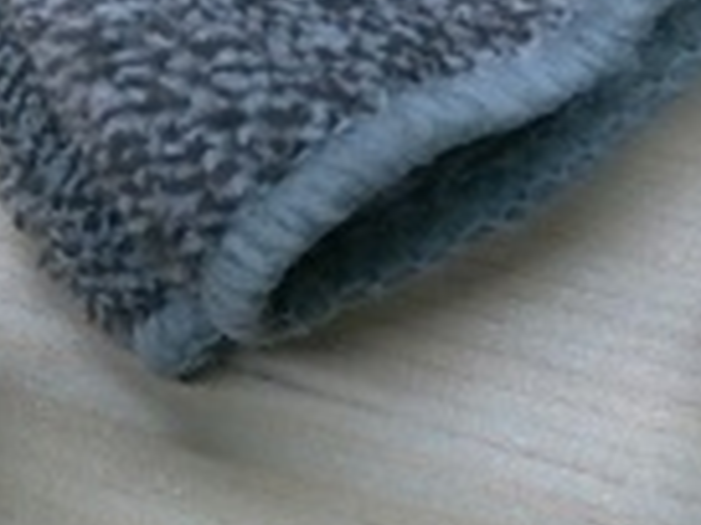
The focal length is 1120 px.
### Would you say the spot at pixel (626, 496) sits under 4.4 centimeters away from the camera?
No

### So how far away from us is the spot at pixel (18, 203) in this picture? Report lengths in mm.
About 89 millimeters

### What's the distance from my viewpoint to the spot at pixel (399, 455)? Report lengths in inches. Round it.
About 4 inches

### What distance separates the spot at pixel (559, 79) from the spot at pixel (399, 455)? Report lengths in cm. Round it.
About 4 centimeters

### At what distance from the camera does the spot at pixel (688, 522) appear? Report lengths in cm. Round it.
About 10 centimeters

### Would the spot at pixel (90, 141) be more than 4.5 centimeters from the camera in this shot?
Yes

